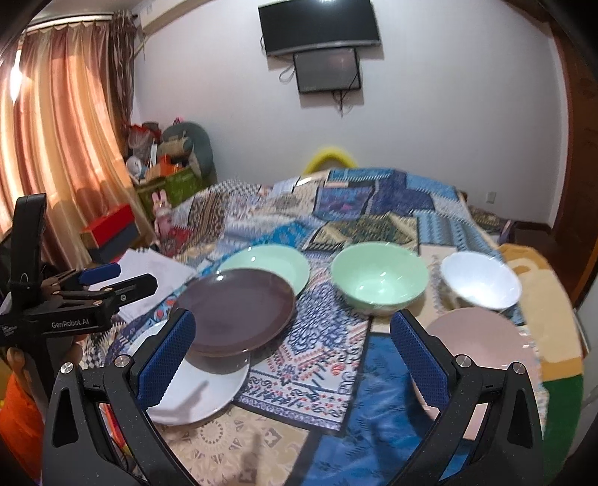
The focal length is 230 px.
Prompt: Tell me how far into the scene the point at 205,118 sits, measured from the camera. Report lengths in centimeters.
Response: 151cm.

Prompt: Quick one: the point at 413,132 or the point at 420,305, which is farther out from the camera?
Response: The point at 413,132.

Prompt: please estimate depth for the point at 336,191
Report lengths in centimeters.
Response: 78cm.

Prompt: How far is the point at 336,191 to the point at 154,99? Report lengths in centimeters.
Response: 191cm.

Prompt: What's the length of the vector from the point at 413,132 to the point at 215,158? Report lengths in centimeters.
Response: 149cm.

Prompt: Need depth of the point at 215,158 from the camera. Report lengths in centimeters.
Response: 168cm.

